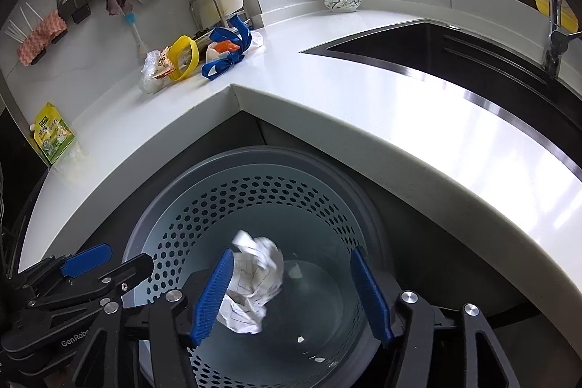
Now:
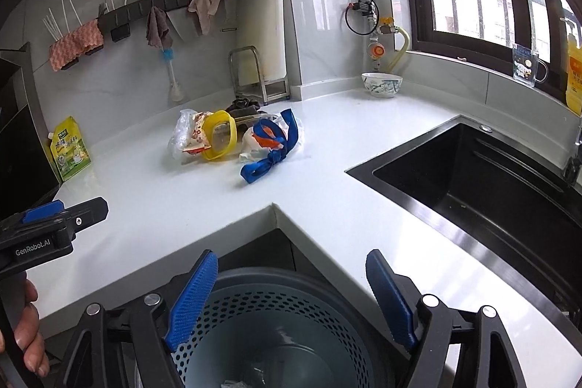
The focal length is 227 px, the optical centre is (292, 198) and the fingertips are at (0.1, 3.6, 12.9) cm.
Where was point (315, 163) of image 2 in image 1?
[273, 54]
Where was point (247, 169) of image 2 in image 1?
[206, 67]
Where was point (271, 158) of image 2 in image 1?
[230, 59]
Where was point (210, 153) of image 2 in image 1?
[176, 74]
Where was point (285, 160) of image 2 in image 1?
[245, 59]
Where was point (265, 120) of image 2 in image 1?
[219, 29]
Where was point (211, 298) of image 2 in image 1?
[188, 199]
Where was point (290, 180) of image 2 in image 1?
[248, 68]
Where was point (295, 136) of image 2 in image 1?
[248, 35]
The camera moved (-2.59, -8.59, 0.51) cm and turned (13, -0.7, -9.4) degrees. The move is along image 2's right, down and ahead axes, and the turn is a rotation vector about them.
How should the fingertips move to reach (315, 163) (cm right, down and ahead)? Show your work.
Match in image 1: (273, 54)
Lens distortion: too large to triangulate
Depth by eye ≈ 28.8 cm
Right of the camera = (x − centre x) × depth ÷ focal length = (315 − 292) × 28.8 ÷ 227 = 2.9 cm
Down from the camera = (y − centre y) × depth ÷ focal length = (163 − 198) × 28.8 ÷ 227 = -4.4 cm
Offset = (right, down, depth) − fingertips = (2.9, -4.4, 28.8) − (0.1, 3.6, 12.9) = (2.8, -8.0, 15.9) cm
Between the fingers? no
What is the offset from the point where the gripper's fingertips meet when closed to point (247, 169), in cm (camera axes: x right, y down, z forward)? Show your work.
Match in image 1: (206, 67)
Lens distortion: too large to triangulate
Depth by eye ≈ 25.4 cm
Right of the camera = (x − centre x) × depth ÷ focal length = (247 − 292) × 25.4 ÷ 227 = -5.0 cm
Down from the camera = (y − centre y) × depth ÷ focal length = (169 − 198) × 25.4 ÷ 227 = -3.2 cm
Offset = (right, down, depth) − fingertips = (-5.0, -3.2, 25.4) − (0.1, 3.6, 12.9) = (-5.1, -6.8, 12.5) cm
Between the fingers? no
